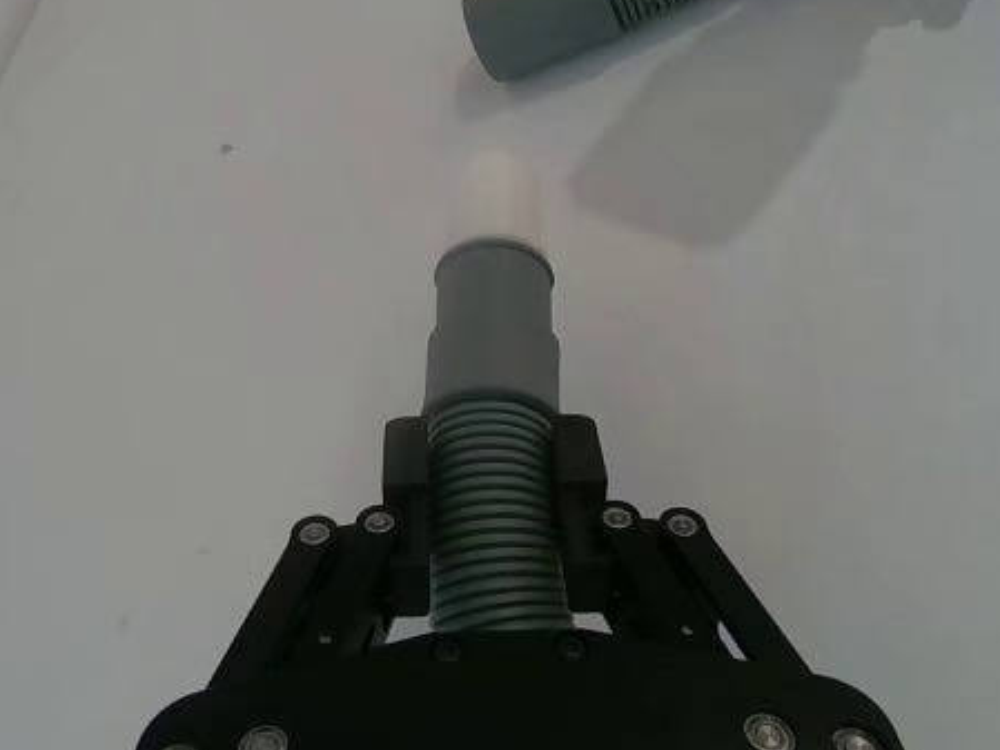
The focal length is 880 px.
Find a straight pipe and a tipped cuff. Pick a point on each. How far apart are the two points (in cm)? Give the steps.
Straight pipe: at (491, 553), depth: about 14.2 cm
Tipped cuff: at (491, 330), depth: about 17.0 cm
Difference across the image: about 3.7 cm
Depth difference = 17.0 - 14.2 = 2.8 cm
Distance = sqrt(difference across the image^2 + depth difference^2) = sqrt(3.7^2 + 2.8^2) = 4.6 cm
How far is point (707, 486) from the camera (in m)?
0.212
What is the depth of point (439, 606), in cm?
14.1
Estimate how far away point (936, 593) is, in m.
0.183
